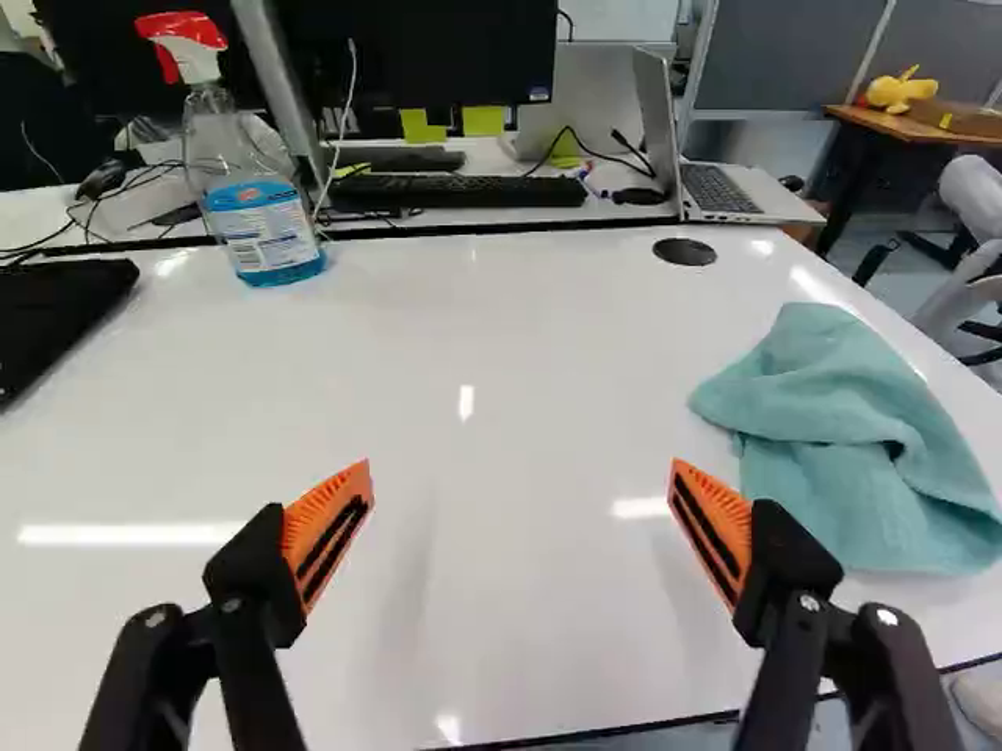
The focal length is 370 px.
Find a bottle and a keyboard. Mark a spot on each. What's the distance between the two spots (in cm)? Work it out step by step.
Bottle: pixel (241, 183), depth: about 38.1 cm
Keyboard: pixel (364, 191), depth: about 63.6 cm
Offset across the image: about 12.8 cm
Depth offset = 63.6 - 38.1 = 25.5 cm
Straight-line distance = sqrt(offset across the image^2 + depth offset^2) = sqrt(12.8^2 + 25.5^2) = 28.5 cm
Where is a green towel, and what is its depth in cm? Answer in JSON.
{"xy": [847, 438], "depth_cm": 24.2}
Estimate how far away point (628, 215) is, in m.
0.65
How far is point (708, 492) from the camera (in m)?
0.15
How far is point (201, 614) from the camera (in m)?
0.10
